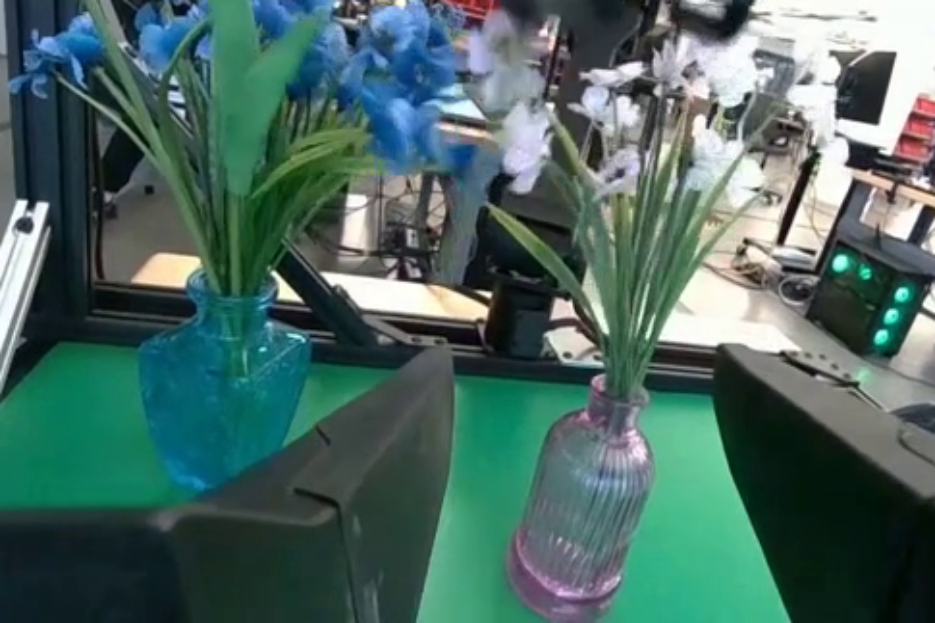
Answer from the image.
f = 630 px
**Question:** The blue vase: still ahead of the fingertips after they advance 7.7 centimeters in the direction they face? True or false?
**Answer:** True.

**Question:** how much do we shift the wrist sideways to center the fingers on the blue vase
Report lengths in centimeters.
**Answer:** 16 to the left

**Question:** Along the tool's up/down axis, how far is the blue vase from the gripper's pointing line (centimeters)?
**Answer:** 12 down

